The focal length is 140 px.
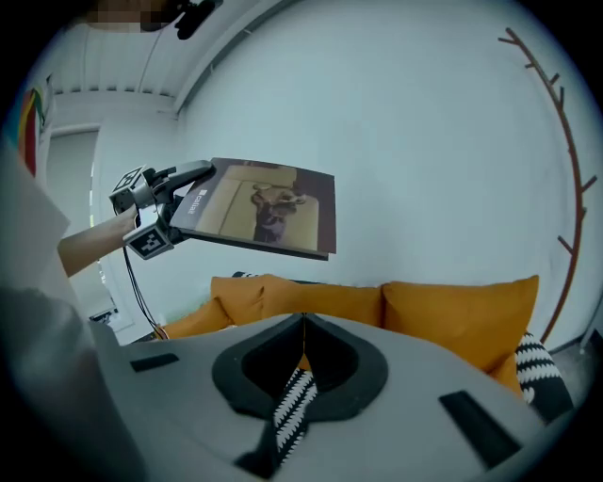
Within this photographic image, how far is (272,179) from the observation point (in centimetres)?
24.2

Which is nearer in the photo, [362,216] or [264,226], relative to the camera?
[264,226]

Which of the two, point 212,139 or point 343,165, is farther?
point 212,139

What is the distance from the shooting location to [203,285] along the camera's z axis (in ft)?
4.178

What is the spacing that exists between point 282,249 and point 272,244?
1.6 centimetres

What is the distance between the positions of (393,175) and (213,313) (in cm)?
102.8

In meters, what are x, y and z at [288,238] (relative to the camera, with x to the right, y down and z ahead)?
(-0.022, -0.006, 0.204)

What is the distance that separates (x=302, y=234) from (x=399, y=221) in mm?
394

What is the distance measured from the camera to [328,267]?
1.960 feet

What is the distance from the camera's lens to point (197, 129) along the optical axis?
1035 mm

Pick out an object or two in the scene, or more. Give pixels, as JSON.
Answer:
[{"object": "white wall", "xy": [423, 132]}]

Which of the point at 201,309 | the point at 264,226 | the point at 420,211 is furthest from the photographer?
the point at 201,309

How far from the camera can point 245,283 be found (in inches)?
26.47

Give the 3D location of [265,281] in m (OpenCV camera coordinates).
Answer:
(-0.175, 0.172, 0.615)

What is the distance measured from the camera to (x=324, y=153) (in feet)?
1.691

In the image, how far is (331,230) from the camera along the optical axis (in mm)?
220

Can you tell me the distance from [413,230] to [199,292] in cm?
184.1

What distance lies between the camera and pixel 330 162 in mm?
511
